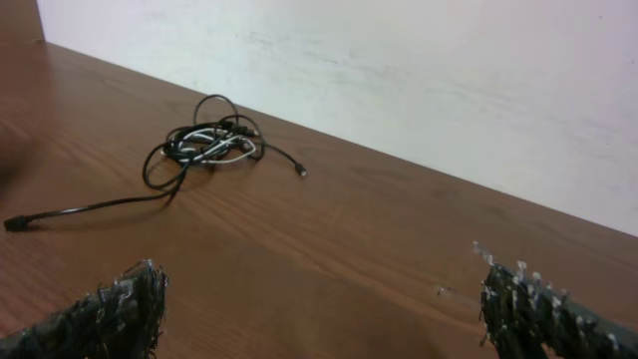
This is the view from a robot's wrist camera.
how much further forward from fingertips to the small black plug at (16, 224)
Close to 7.4 in.
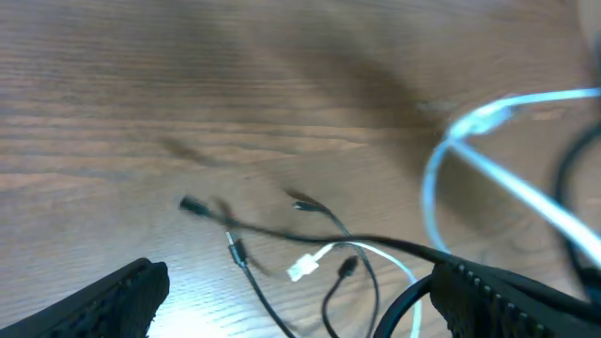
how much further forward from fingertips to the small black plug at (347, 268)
Close to 7.9 in.
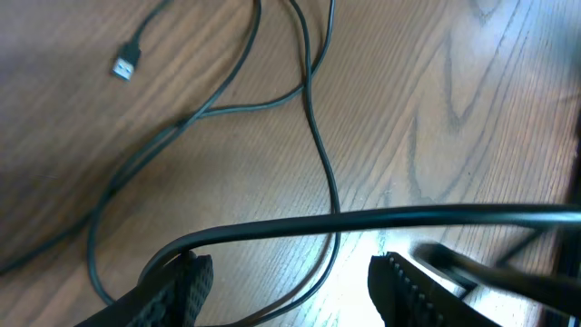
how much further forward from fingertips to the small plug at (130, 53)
Close to 7.3 in.
